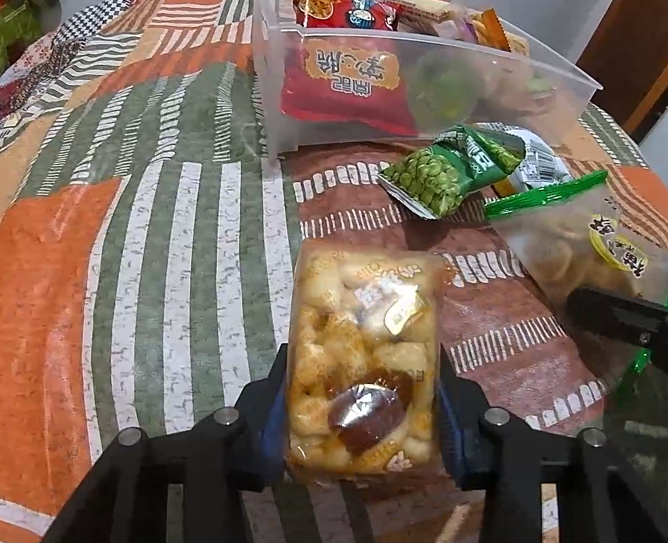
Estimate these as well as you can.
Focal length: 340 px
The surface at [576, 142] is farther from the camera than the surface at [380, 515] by 15 cm.
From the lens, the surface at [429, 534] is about 9 cm away.
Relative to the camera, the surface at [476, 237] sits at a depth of 15 cm.
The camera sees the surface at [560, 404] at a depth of 10 cm.
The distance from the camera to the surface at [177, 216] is 16 cm.
